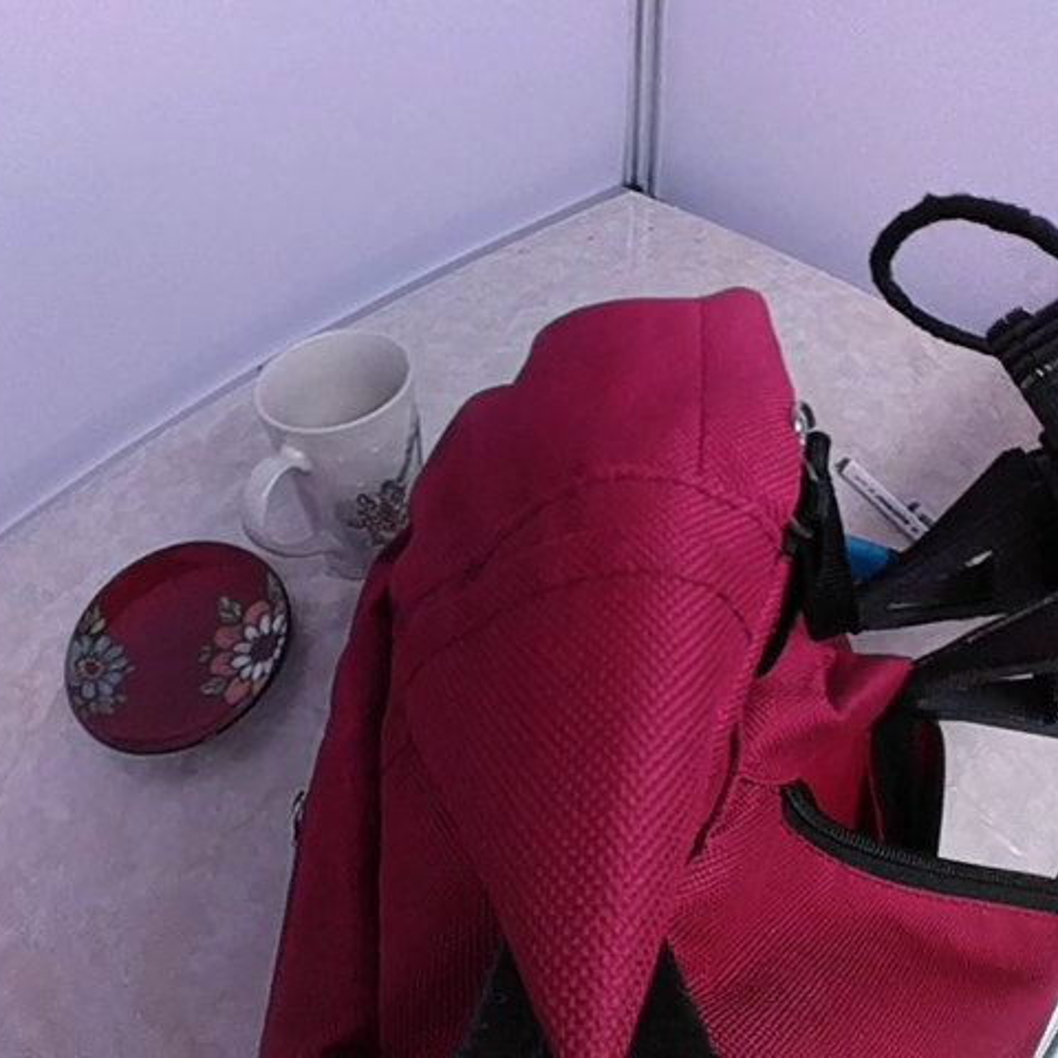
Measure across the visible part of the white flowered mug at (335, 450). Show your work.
Physical size ≈ 13.6 cm
Endpoints: (325, 553), (347, 332)
Size in pixels = √((347 − 325)² + (553 − 332)²) = 222 px
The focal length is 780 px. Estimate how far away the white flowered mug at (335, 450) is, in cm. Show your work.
Depth = focal length × physical size ÷ size in pixels = 780 × 13.6 ÷ 222 = 47.8 cm
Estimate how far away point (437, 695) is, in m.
0.092
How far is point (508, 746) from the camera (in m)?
0.079
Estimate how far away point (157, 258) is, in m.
0.535
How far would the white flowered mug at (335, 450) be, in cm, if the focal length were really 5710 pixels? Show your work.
Depth = focal length × physical size ÷ size in pixels = 5710 × 13.6 ÷ 222 = 349.8 cm
